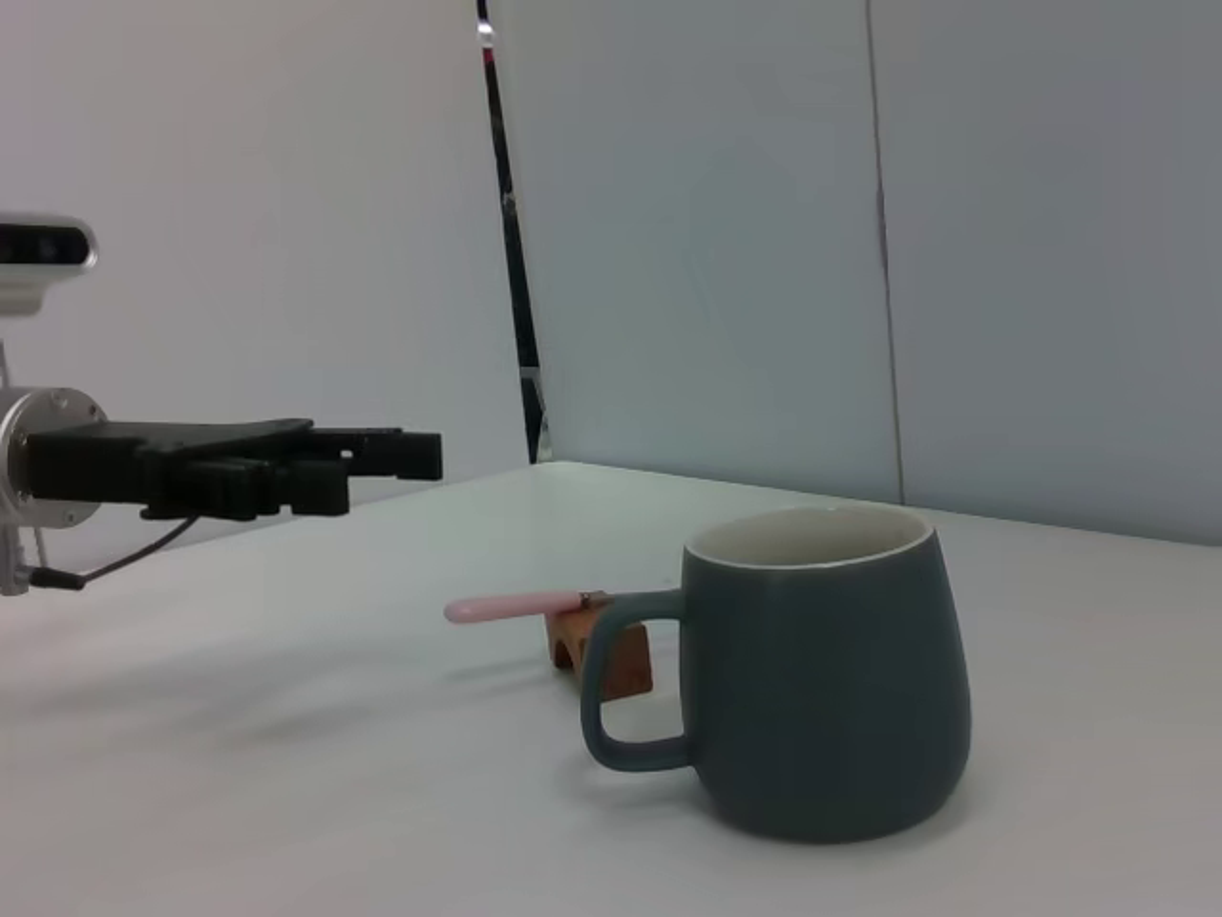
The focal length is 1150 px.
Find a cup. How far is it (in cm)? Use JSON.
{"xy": [821, 648], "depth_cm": 33.8}
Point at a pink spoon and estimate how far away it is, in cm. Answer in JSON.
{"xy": [537, 602], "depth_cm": 50.9}
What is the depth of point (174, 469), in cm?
46.0
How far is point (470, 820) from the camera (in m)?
0.395
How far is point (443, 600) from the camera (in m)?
0.661
